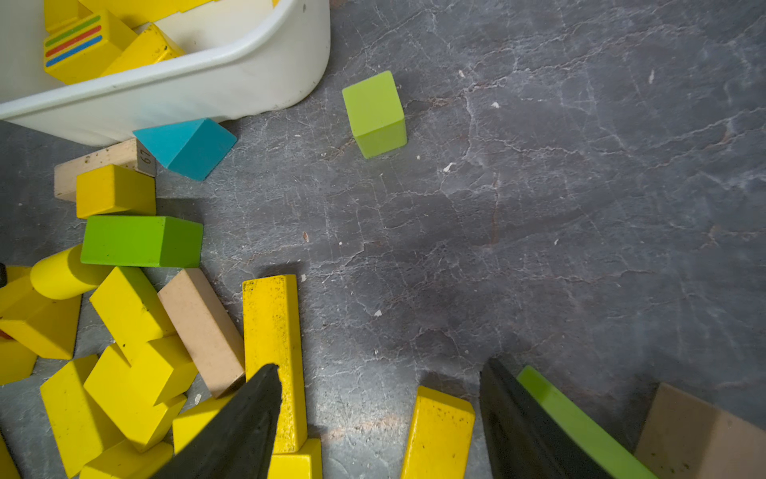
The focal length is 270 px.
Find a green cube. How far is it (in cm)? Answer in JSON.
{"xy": [375, 114], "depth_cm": 15.0}
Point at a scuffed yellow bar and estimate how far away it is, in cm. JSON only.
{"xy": [439, 435], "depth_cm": 13.7}
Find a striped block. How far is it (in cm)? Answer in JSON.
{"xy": [83, 45], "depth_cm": 19.6}
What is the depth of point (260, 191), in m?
0.19
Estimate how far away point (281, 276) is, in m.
0.16
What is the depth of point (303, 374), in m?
0.16
